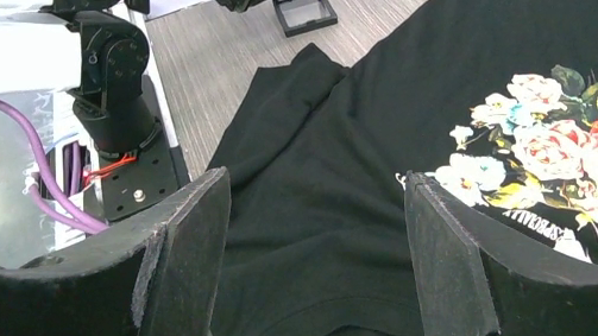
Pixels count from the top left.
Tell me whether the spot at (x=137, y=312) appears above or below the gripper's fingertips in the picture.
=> below
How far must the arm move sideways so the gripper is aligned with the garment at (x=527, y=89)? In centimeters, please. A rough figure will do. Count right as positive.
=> 21
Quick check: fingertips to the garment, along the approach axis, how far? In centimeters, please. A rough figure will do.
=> 25
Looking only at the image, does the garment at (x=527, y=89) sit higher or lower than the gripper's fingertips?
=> higher
